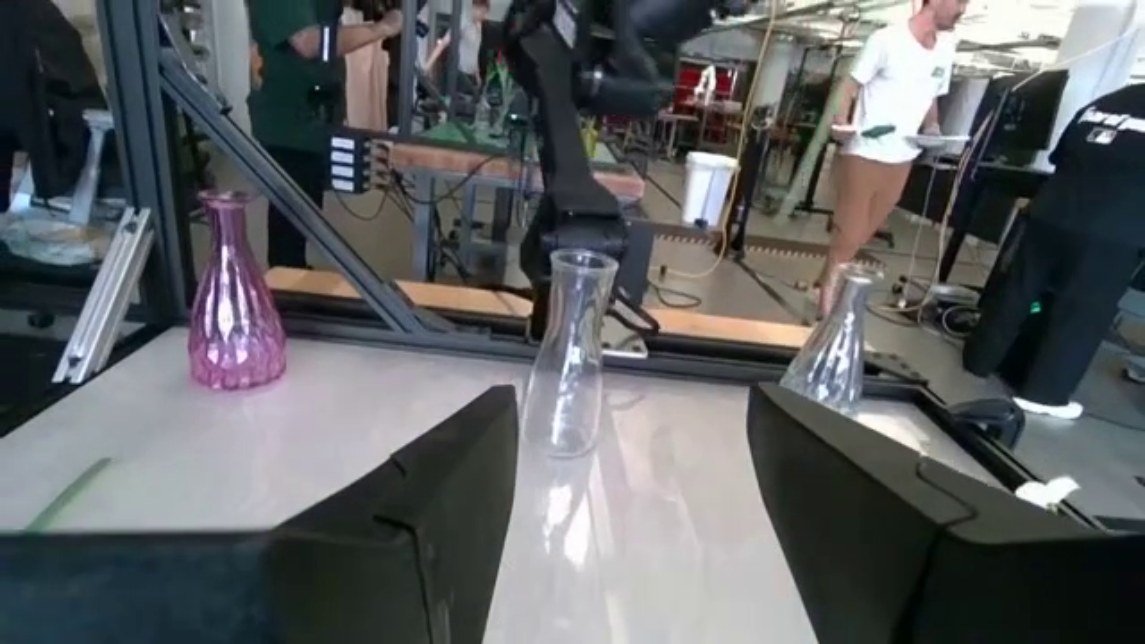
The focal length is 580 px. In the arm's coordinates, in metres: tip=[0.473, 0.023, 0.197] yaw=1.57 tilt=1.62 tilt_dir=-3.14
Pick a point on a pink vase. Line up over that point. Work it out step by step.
Pink vase: pixel (237, 342)
Going straight down, the gripper lands: below the picture
Gap right in the picture ≈ -0.246 m
Gap up in the picture ≈ 0.317 m
Picture right, in the arm's axes = (cos(yaw), sin(yaw)) = (cos(1.57), sin(1.57)) = (0.001, 1.000)
Picture up, in the arm's axes = (-sin(yaw), cos(yaw)) = (-1.000, 0.001)
Move = gap right * picture right + gap up * picture up = -0.246 * (0.001, 1.000) + 0.317 * (-1.000, 0.001) = (-0.317, -0.246) m
Goal = tip + move = (0.473, 0.023) + (-0.317, -0.246) = (0.156, -0.223) m
Length of the move = sqrt((-0.317)^2 + (-0.246)^2) = 0.401 m
Lined up before the move (within 0.02 m)? 0.401 >= 0.02, so no
